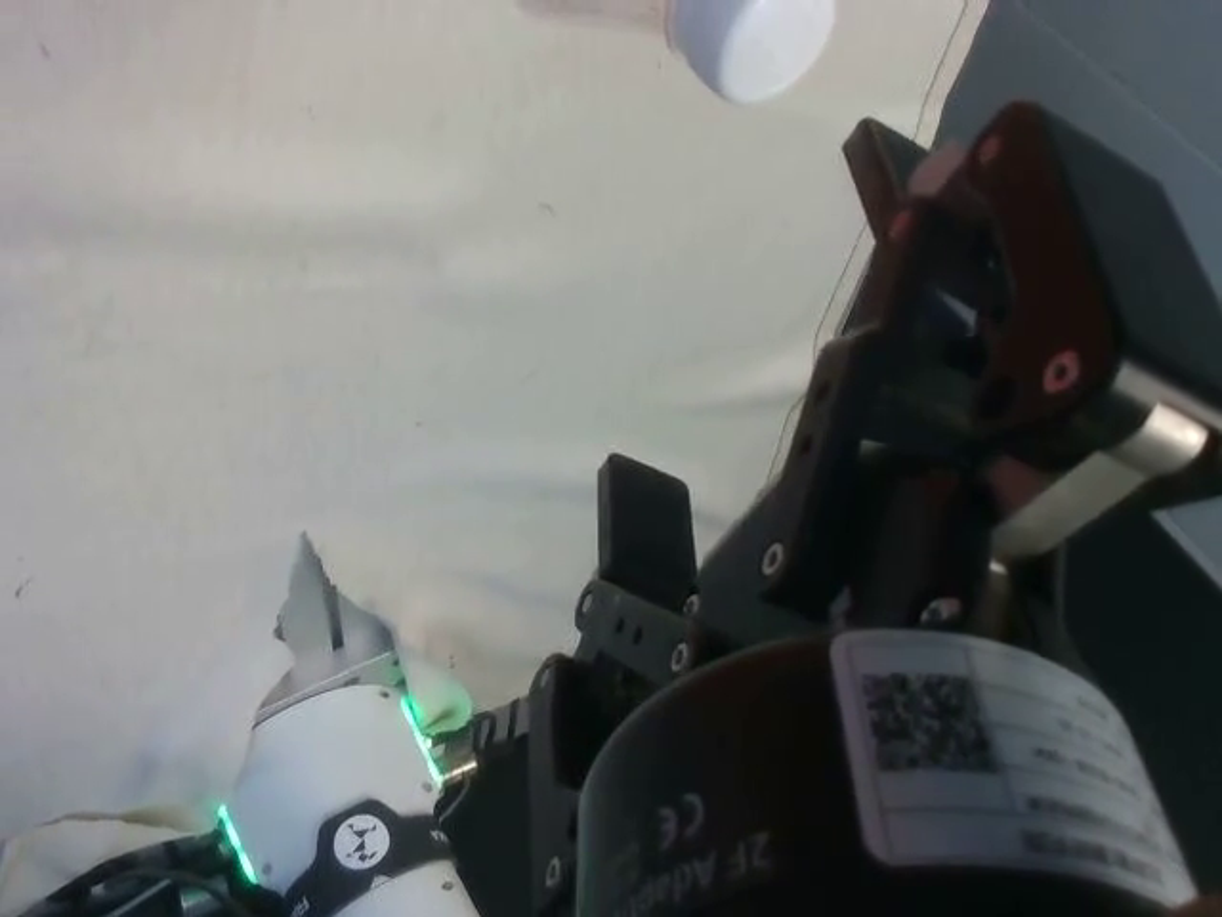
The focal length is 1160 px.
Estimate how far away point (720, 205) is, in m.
0.679
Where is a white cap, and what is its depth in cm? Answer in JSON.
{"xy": [747, 39], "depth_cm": 23.9}
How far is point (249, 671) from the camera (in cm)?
78.1
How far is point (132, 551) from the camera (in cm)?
63.4
